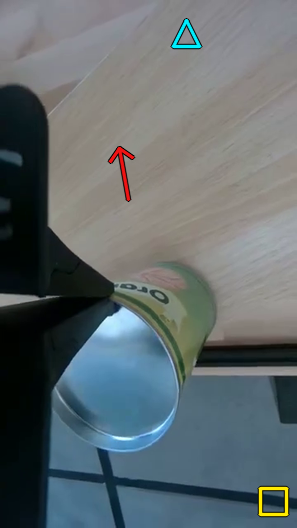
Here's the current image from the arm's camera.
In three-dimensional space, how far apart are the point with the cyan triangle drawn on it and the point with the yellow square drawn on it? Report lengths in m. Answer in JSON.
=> {"result_m": 1.99}
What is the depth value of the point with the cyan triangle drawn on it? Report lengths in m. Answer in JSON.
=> {"result_m": 0.28}
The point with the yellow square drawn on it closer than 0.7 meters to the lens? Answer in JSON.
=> {"result": false}
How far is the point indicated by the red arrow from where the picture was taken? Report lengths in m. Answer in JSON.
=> {"result_m": 0.33}
